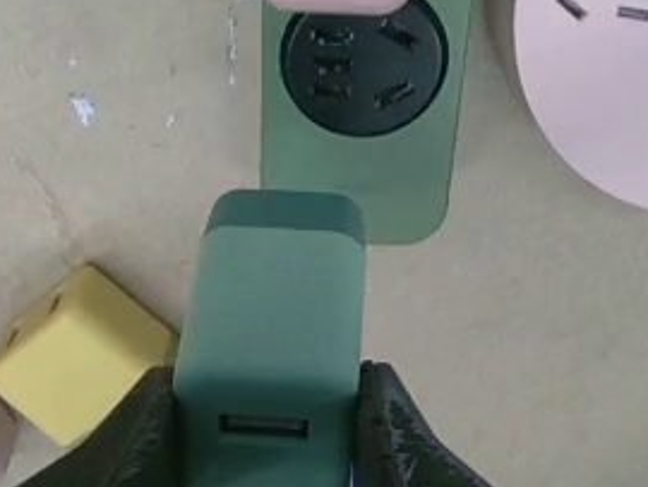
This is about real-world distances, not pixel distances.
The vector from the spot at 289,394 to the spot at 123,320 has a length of fourteen centimetres.
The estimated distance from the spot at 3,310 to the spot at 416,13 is fifteen centimetres.
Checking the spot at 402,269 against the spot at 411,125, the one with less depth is the spot at 411,125.
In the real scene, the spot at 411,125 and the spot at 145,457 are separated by thirteen centimetres, point to point.
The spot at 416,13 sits twenty centimetres from the camera.
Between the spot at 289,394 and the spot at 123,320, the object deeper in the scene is the spot at 123,320.
